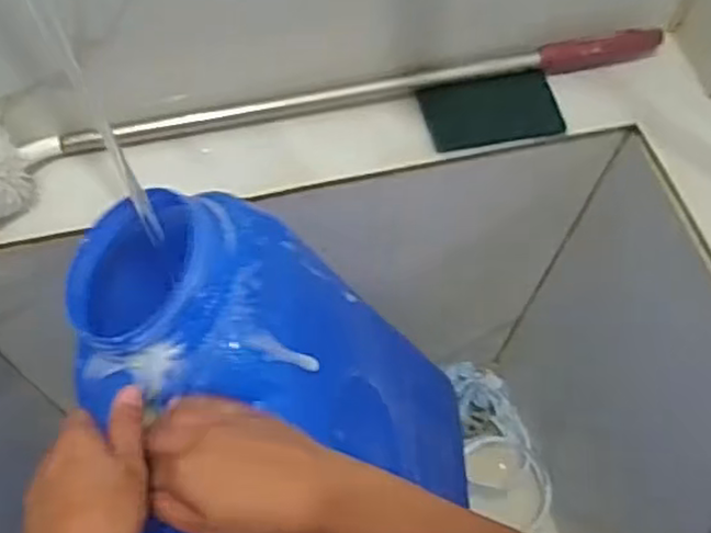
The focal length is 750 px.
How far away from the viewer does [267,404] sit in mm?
464

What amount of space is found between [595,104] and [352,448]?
0.348 m

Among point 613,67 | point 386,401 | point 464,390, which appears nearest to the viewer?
point 386,401

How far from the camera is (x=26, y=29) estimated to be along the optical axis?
51.6 centimetres

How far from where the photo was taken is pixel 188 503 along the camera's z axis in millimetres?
388

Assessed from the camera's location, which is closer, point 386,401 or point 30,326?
point 386,401

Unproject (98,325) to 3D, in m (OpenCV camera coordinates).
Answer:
(-0.185, 0.043, 0.519)

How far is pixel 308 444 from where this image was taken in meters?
0.400

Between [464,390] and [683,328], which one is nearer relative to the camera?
[683,328]

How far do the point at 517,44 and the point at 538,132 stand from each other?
7.3 centimetres

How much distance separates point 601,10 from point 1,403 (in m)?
0.600

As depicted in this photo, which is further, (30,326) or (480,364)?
(480,364)

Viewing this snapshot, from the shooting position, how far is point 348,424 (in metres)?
0.506

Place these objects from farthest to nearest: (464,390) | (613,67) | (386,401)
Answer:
(464,390), (613,67), (386,401)

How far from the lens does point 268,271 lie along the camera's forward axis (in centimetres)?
48.8

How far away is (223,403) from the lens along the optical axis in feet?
1.430

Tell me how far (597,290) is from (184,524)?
495mm

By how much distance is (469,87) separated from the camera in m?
0.661

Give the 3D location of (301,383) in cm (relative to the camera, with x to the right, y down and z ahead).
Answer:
(-3.6, 7.6, 48.0)

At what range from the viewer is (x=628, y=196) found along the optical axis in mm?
666

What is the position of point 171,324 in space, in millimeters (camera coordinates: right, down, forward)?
(-118, 37, 467)

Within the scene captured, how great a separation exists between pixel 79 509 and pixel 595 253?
541 mm

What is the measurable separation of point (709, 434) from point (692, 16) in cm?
33.2
